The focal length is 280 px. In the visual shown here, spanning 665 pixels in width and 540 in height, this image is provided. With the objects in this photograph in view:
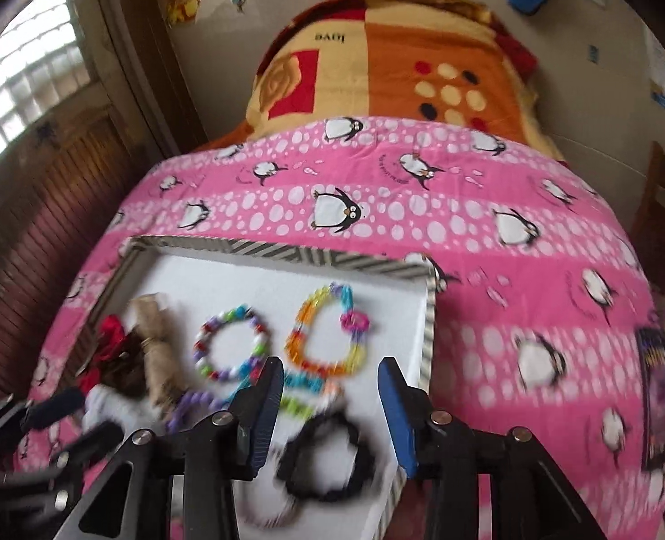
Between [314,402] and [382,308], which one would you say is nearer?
[314,402]

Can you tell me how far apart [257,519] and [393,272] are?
0.206 m

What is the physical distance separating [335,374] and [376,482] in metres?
0.082

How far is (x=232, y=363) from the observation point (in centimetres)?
20.0

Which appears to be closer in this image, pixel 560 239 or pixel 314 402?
pixel 314 402

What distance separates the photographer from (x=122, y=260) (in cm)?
25.6

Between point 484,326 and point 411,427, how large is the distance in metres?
0.159

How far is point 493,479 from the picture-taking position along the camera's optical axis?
0.050 m

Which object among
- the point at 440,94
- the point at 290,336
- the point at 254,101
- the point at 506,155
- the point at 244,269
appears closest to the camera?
the point at 290,336

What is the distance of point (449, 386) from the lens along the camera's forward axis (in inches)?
6.73

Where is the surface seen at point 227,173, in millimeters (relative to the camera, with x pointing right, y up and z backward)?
(-150, 142, -365)

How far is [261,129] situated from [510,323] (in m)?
0.458

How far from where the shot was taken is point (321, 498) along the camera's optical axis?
0.408 ft

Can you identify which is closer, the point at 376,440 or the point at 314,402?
the point at 376,440

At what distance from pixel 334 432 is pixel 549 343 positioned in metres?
0.186

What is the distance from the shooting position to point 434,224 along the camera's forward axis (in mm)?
259

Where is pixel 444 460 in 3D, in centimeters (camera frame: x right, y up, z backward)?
(3.0, -4.8, -5.5)

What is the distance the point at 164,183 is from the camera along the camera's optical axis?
392mm

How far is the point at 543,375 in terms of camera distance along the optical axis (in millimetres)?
159

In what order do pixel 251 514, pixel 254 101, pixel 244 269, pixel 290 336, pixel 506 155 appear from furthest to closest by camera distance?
pixel 254 101 → pixel 506 155 → pixel 244 269 → pixel 290 336 → pixel 251 514

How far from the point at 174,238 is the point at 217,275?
67 millimetres

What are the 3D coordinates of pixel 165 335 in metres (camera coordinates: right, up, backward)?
(-0.148, -0.055, -0.210)

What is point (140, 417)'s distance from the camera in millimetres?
144
